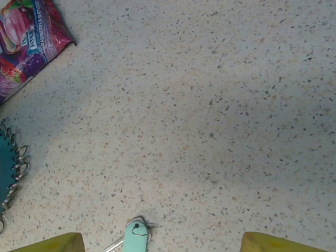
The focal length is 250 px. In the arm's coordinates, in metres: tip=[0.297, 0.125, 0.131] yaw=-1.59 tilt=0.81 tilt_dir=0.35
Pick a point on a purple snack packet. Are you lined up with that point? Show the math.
Purple snack packet: at (9, 44)
Where the gripper would land if it went straight down: (213, 234)
Offset right in the picture ≈ -0.242 m
Offset up in the picture ≈ 0.233 m
Picture right, in the arm's axes = (cos(yaw), sin(yaw)) = (cos(-1.59), sin(-1.59)) = (-0.019, -1.000)
Picture up, in the arm's axes = (-sin(yaw), cos(yaw)) = (1.000, -0.019)
Move = offset right × picture right + offset up × picture up = -0.242 × (-0.019, -1.000) + 0.233 × (1.000, -0.019) = (0.238, 0.238) m
Goal = tip + move = (0.297, 0.125) + (0.238, 0.238) = (0.535, 0.363) m
Distance to move = √(0.238² + 0.238²) = 0.337 m
Lined up (within 0.02 m)? 0.337 ≥ 0.02, so no
